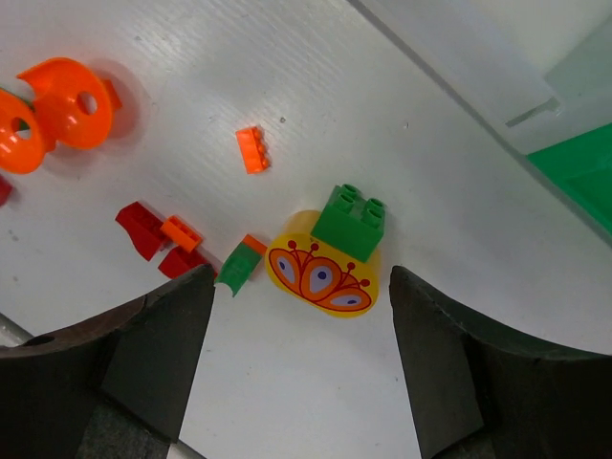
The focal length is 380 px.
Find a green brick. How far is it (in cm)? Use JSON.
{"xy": [349, 225], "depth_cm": 18.3}
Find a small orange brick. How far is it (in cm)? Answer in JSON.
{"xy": [175, 229], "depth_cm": 23.3}
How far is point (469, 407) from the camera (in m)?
0.073
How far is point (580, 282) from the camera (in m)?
0.204
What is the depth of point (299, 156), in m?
0.206
